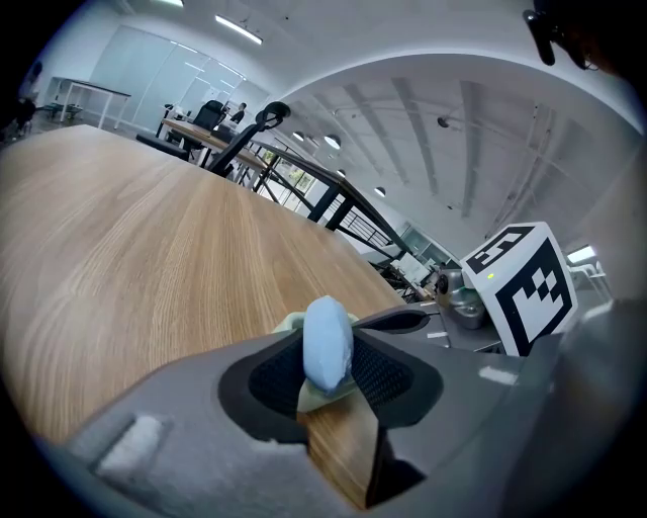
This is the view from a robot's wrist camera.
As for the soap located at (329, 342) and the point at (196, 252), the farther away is the point at (196, 252).
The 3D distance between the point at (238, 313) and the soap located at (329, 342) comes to 4.1 in.
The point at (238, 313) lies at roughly 5.2 in from the camera.
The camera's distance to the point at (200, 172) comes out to 12.4 in.
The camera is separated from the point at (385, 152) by 174.9 in.
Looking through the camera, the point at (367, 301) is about 14.0 in away.
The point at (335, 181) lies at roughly 29.6 in from the camera.
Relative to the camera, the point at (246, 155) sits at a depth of 46.1 in.
